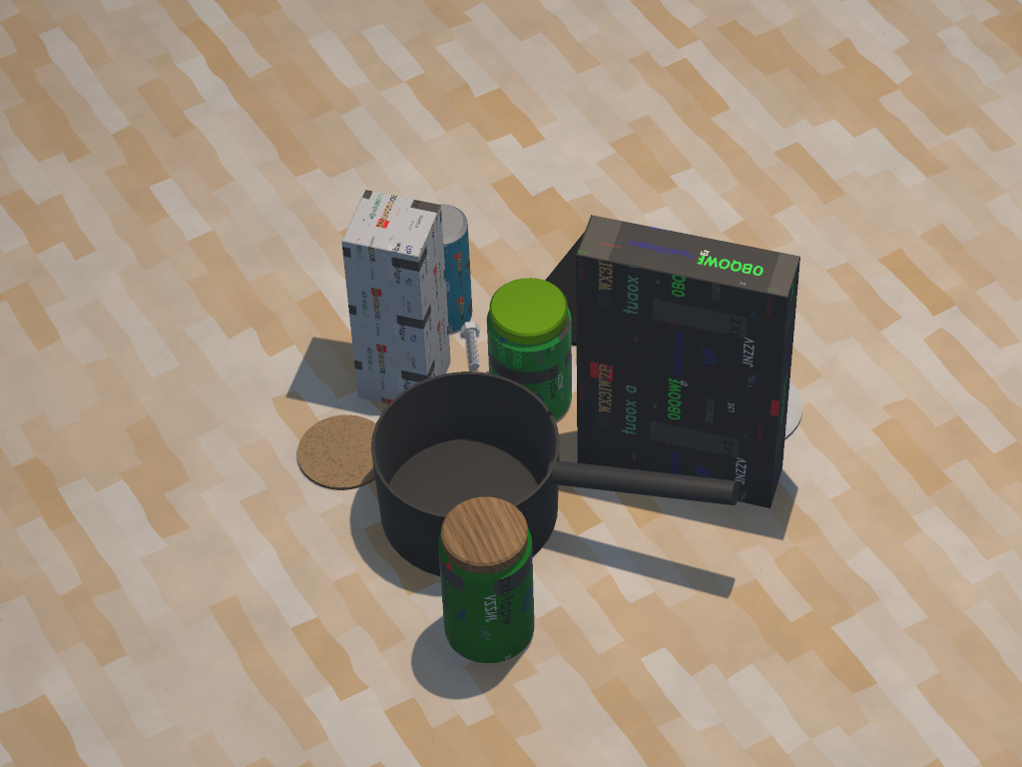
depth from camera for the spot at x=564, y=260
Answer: around 2.69 m
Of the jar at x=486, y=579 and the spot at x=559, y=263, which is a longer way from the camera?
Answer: the spot at x=559, y=263
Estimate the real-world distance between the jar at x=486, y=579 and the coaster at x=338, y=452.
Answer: around 0.31 m
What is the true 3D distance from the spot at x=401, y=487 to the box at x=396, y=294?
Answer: around 0.19 m
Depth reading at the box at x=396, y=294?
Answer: around 2.46 m
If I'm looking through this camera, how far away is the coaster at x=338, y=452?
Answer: around 2.55 m
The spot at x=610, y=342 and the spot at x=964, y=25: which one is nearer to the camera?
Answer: the spot at x=610, y=342
